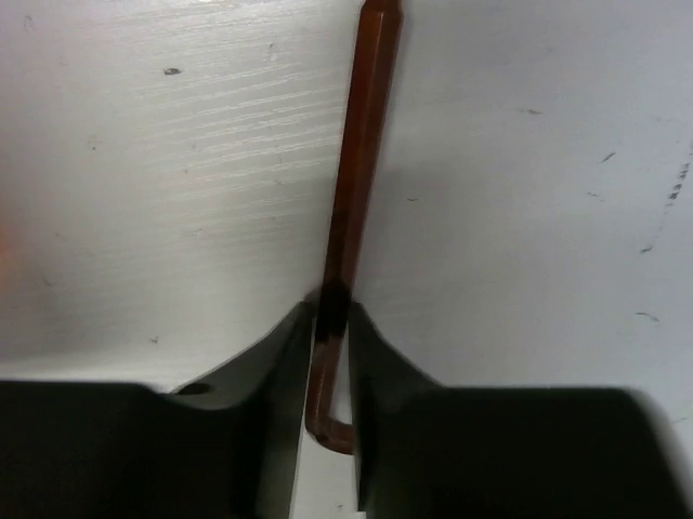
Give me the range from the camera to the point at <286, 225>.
The camera is 13.1 cm from the point at <286, 225>.

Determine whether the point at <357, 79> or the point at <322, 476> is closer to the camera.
the point at <357, 79>

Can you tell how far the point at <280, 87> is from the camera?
I'd estimate 10.9 cm.

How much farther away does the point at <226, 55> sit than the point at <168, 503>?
6.7 cm, approximately.

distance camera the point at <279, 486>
Around 8.2 cm.

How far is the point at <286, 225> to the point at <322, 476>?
Straight line: 13.8 cm.

